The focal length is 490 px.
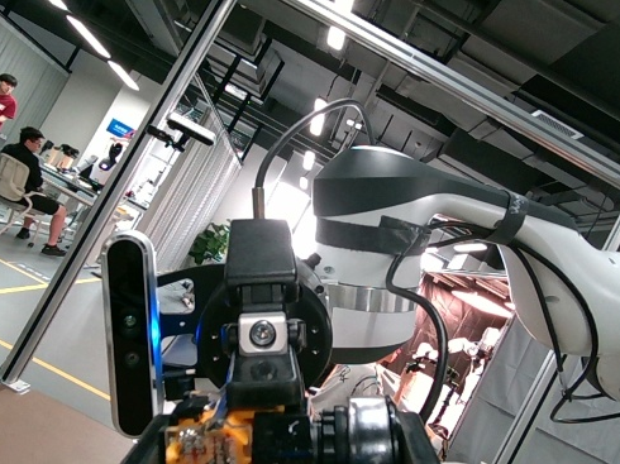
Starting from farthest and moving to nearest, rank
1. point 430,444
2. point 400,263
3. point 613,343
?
point 613,343 → point 400,263 → point 430,444

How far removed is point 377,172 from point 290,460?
28.4cm

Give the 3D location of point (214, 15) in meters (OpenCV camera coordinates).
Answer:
(-0.223, -0.506, 1.165)

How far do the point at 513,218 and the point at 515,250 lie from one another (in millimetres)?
48

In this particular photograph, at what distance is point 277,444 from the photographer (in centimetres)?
13.5

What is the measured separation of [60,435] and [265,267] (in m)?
1.090

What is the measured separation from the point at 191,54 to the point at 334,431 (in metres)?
1.152

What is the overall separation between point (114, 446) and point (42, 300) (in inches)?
14.70

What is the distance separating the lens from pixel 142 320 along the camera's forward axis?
18.6 cm

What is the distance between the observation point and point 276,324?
0.159 m

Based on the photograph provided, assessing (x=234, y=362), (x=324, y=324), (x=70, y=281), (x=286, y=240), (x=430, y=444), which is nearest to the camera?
(x=430, y=444)

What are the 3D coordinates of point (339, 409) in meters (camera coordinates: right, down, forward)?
(0.009, 0.056, 0.153)

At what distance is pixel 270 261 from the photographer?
17.7cm

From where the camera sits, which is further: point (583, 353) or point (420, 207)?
point (583, 353)

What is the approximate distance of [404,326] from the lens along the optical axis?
402 millimetres

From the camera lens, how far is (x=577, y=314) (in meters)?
0.427

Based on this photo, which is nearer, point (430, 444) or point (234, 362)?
point (430, 444)

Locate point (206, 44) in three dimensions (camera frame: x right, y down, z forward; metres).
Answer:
(-0.243, -0.442, 1.175)

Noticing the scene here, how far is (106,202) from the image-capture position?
3.769 ft

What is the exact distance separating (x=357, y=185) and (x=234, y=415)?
26.7 centimetres

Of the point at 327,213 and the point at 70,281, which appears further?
the point at 70,281

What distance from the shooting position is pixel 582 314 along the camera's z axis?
0.425 m

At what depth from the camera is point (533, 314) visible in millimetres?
464
